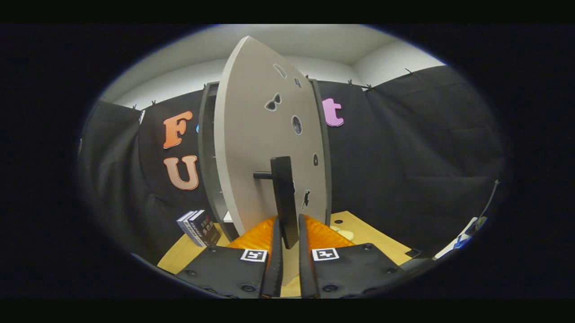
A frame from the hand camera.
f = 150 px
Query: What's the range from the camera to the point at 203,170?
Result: 16.1 inches.
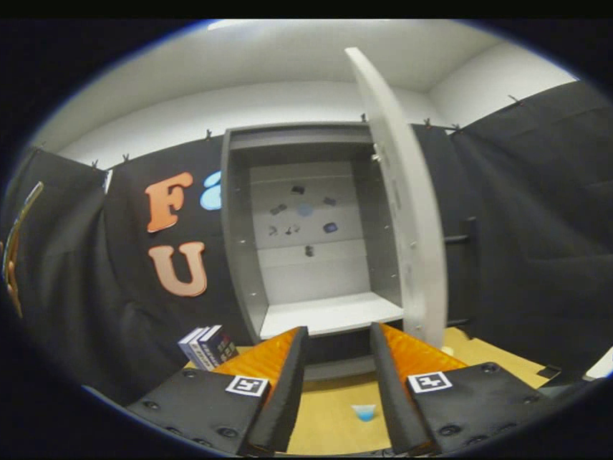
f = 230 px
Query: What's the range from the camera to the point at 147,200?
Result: 39.0 inches.
